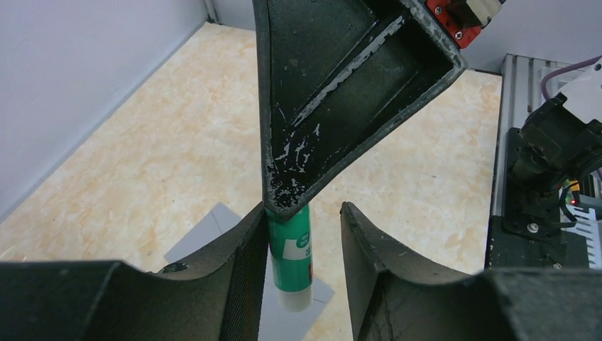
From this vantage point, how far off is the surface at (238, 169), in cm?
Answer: The surface at (238, 169) sits about 51.8 centimeters away.
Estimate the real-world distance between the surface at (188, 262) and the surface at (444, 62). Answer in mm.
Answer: Around 90 millimeters.
